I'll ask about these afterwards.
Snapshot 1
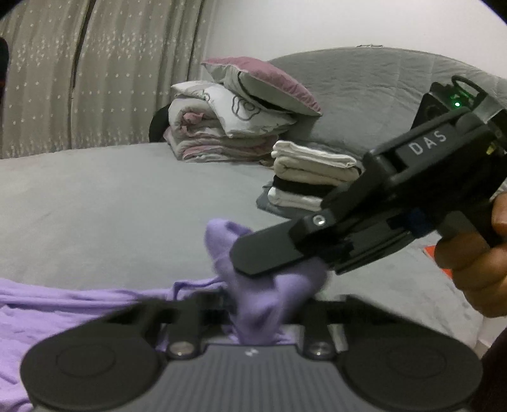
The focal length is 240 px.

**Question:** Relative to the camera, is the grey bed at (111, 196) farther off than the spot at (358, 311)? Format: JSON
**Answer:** {"value": true}

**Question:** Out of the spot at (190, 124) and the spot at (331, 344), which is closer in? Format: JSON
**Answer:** {"value": "spot at (331, 344)"}

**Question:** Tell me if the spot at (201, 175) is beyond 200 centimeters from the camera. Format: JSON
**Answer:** {"value": false}

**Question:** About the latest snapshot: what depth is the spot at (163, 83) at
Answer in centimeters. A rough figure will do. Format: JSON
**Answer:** {"value_cm": 200}

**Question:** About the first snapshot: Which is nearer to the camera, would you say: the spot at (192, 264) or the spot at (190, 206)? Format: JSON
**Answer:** {"value": "spot at (192, 264)"}

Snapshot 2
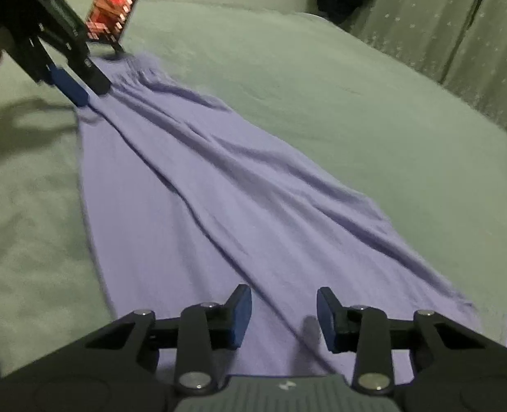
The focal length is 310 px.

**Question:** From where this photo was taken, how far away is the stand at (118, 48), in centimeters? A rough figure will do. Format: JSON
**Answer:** {"value_cm": 39}

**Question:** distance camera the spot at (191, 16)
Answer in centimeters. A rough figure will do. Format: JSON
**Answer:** {"value_cm": 81}

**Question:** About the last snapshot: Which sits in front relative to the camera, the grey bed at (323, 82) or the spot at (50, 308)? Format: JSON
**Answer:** {"value": "spot at (50, 308)"}

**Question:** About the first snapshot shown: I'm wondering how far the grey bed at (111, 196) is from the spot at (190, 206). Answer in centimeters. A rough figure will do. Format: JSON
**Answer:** {"value_cm": 21}

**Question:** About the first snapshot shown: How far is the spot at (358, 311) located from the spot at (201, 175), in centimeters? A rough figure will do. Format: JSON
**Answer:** {"value_cm": 74}

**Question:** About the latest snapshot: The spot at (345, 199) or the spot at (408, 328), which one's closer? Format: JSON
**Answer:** {"value": "spot at (408, 328)"}

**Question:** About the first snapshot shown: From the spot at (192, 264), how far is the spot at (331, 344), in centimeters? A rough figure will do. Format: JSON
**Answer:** {"value_cm": 28}

